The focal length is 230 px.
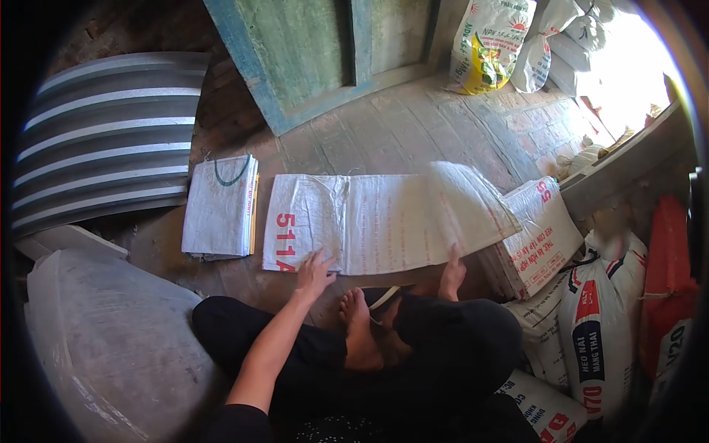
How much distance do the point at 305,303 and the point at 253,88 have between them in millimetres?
606

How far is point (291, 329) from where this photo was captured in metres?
0.420

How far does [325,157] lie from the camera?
754mm

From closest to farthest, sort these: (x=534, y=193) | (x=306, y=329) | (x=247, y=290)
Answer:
1. (x=306, y=329)
2. (x=534, y=193)
3. (x=247, y=290)

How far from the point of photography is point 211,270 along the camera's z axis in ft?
2.202

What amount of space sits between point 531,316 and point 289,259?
0.708 metres

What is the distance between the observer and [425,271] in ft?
2.152

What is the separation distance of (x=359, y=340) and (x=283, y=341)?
204mm

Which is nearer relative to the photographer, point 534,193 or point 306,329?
point 306,329

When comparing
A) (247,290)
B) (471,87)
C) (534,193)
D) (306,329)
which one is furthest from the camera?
(471,87)

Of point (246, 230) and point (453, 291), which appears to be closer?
point (453, 291)

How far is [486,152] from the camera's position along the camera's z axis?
2.475ft

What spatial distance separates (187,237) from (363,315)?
0.611 meters

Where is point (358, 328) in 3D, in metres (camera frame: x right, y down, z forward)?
(0.000, 0.262, 0.536)

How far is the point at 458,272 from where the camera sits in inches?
20.02

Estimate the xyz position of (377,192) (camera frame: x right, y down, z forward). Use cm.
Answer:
(5.8, -10.8, 72.3)

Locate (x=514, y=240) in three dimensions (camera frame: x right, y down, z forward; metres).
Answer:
(0.418, 0.040, 0.505)

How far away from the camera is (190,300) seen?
0.508m

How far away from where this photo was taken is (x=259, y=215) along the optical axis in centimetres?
71.2

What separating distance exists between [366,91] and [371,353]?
2.897 feet

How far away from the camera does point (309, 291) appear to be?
53.4 cm

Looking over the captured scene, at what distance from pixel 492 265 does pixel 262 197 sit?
2.498 ft

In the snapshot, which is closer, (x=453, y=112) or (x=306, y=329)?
(x=306, y=329)
